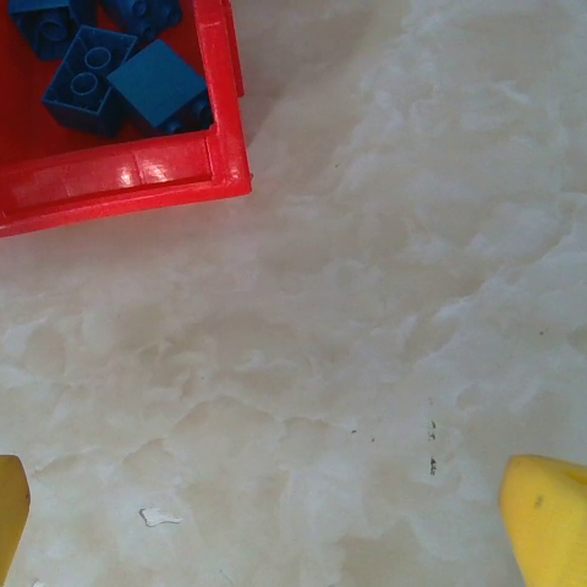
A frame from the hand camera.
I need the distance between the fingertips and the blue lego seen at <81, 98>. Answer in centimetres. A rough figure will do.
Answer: 21
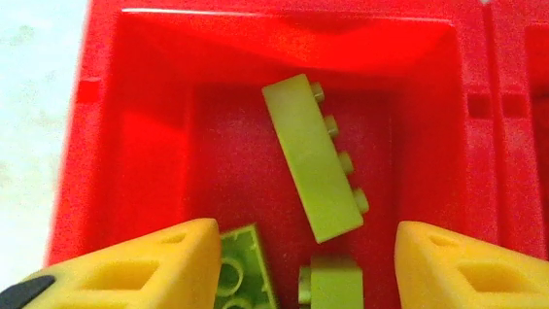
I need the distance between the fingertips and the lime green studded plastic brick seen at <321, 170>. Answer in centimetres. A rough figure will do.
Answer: 6
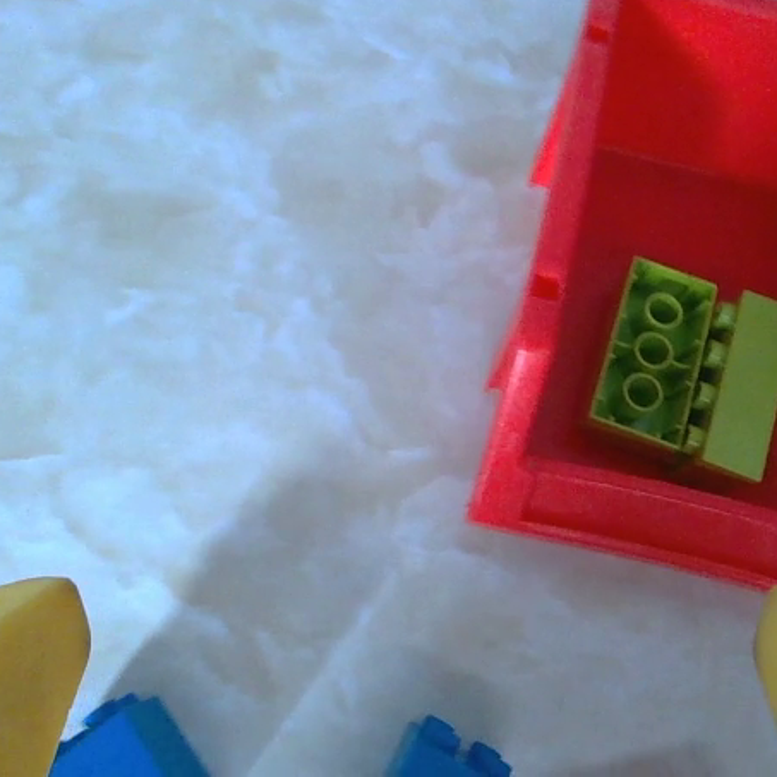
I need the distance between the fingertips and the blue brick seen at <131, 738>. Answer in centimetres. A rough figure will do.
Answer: 13
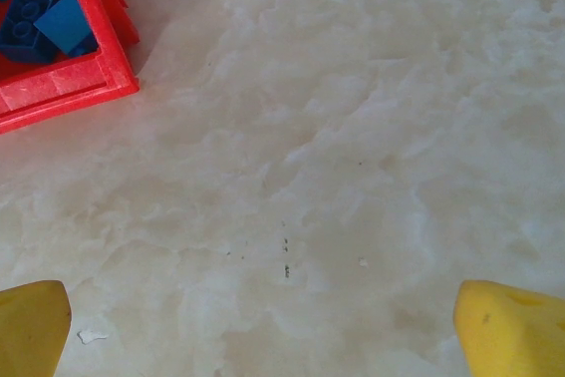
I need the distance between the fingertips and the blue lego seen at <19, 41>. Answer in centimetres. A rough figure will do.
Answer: 26
